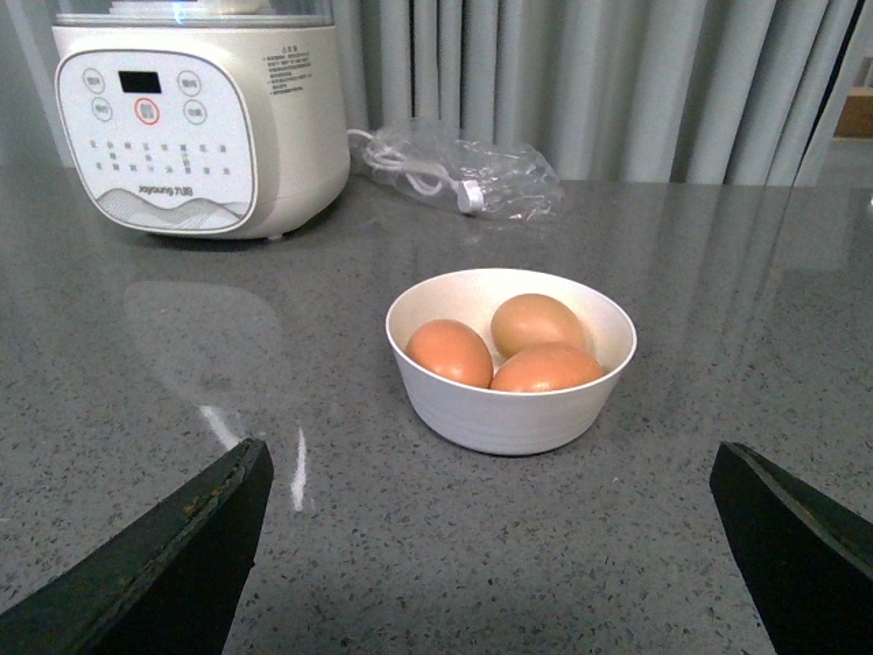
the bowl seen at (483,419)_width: 0.103 metres
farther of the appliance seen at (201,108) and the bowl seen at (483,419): the appliance
